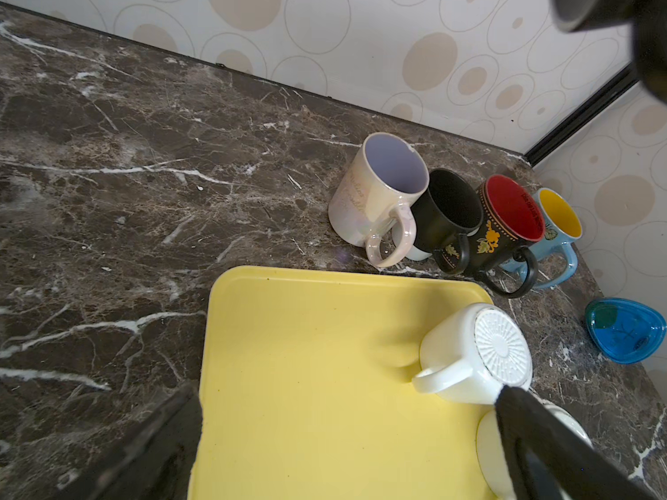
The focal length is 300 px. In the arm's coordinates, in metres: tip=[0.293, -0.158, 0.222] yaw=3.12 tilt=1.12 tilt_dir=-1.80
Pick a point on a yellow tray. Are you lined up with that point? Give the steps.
Yellow tray: pixel (320, 426)
Where the gripper would land if it went straight down: (247, 443)
Gap right in the image ≈ 0.064 m
Gap up in the image ≈ 0.013 m
Image right, in the arm's axes = (cos(yaw), sin(yaw)) = (cos(3.12), sin(3.12)) = (-1.000, 0.022)
Image up, in the arm's axes = (-sin(yaw), cos(yaw)) = (-0.022, -1.000)
Move = gap right · image right + gap up · image up = 0.064 · (-1.000, 0.022) + 0.013 · (-0.022, -1.000) = (-0.064, -0.012) m
Target = tip + move = (0.293, -0.158) + (-0.064, -0.012) = (0.229, -0.170) m
Length of the move = √((-0.064)² + (-0.012)²) = 0.065 m
Lined up (within 0.02 m)? 0.065 ≥ 0.02, so no
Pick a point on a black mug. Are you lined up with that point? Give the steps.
Black mug: pixel (439, 213)
Where the gripper would land if it went straight down: (247, 443)
Gap right in the image ≈ 0.164 m
Gap up in the image ≈ 0.211 m
Image right, in the arm's axes = (cos(yaw), sin(yaw)) = (cos(3.12), sin(3.12)) = (-1.000, 0.022)
Image up, in the arm's axes = (-sin(yaw), cos(yaw)) = (-0.022, -1.000)
Move = gap right · image right + gap up · image up = 0.164 · (-1.000, 0.022) + 0.211 · (-0.022, -1.000) = (-0.169, -0.207) m
Target = tip + move = (0.293, -0.158) + (-0.169, -0.207) = (0.124, -0.365) m
Length of the move = √((-0.169)² + (-0.207)²) = 0.267 m
Lined up (within 0.02 m)? 0.267 ≥ 0.02, so no
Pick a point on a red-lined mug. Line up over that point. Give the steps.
Red-lined mug: pixel (510, 231)
Where the gripper would land if it went straight down: (247, 443)
Gap right in the image ≈ 0.268 m
Gap up in the image ≈ 0.209 m
Image right, in the arm's axes = (cos(yaw), sin(yaw)) = (cos(3.12), sin(3.12)) = (-1.000, 0.022)
Image up, in the arm's axes = (-sin(yaw), cos(yaw)) = (-0.022, -1.000)
Move = gap right · image right + gap up · image up = 0.268 · (-1.000, 0.022) + 0.209 · (-0.022, -1.000) = (-0.273, -0.203) m
Target = tip + move = (0.293, -0.158) + (-0.273, -0.203) = (0.020, -0.361) m
Length of the move = √((-0.273)² + (-0.203)²) = 0.340 m
Lined up before the move (within 0.02 m)? 0.340 ≥ 0.02, so no
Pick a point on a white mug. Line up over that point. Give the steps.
White mug: pixel (388, 161)
Where the gripper would land if it went straight down: (247, 443)
Gap right in the image ≈ 0.108 m
Gap up in the image ≈ 0.277 m
Image right, in the arm's axes = (cos(yaw), sin(yaw)) = (cos(3.12), sin(3.12)) = (-1.000, 0.022)
Image up, in the arm's axes = (-sin(yaw), cos(yaw)) = (-0.022, -1.000)
Move = gap right · image right + gap up · image up = 0.108 · (-1.000, 0.022) + 0.277 · (-0.022, -1.000) = (-0.114, -0.275) m
Target = tip + move = (0.293, -0.158) + (-0.114, -0.275) = (0.179, -0.433) m
Length of the move = √((-0.114)² + (-0.275)²) = 0.298 m
Lined up before the move (within 0.02 m)? 0.298 ≥ 0.02, so no
